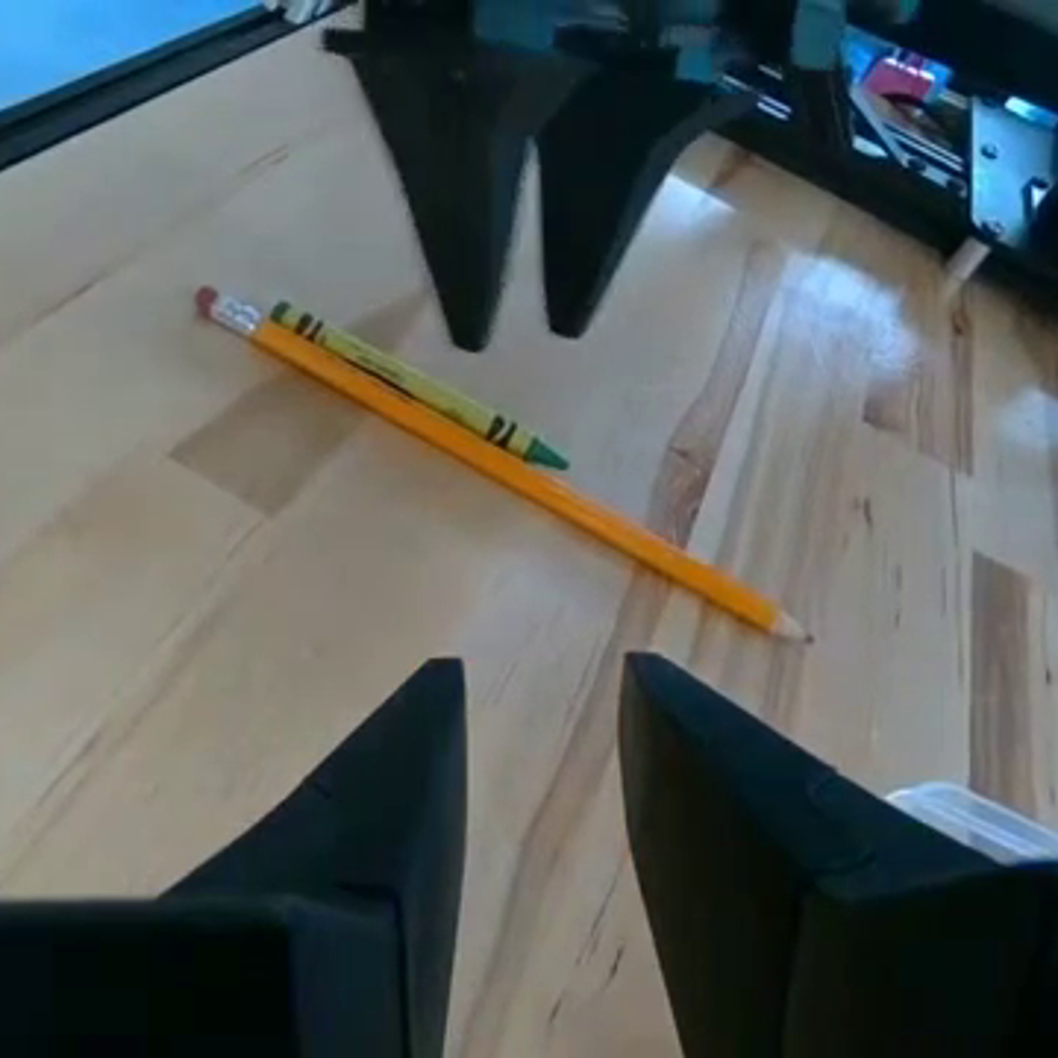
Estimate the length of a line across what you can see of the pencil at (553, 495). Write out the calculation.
Physical size ≈ 19.0 cm
Endpoints: (198, 294), (810, 640)
Size in the image = √((810 - 198)² + (640 - 294)²) = 703 px
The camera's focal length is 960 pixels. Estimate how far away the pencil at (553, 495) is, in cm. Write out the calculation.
Depth = focal length × physical size / size in the image = 960 × 19.0 / 703 = 25.9 cm
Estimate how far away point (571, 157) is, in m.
0.26
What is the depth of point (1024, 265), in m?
0.44
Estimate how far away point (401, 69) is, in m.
0.21
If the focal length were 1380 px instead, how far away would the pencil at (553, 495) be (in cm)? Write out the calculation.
Depth = focal length × physical size / size in the image = 1380 × 19.0 / 703 = 37.3 cm
